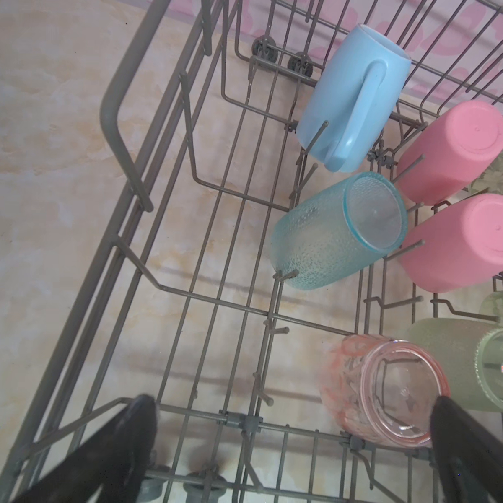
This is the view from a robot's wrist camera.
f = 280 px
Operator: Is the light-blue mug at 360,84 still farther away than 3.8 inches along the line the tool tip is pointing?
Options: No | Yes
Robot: Yes
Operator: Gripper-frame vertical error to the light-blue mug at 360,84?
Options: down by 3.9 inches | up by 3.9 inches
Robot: up by 3.9 inches
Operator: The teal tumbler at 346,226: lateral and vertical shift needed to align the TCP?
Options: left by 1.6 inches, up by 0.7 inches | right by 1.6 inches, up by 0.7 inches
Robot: right by 1.6 inches, up by 0.7 inches
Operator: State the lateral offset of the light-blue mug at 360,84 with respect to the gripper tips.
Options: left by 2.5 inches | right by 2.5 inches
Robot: right by 2.5 inches
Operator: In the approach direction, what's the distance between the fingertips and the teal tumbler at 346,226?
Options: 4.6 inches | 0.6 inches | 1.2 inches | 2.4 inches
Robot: 4.6 inches
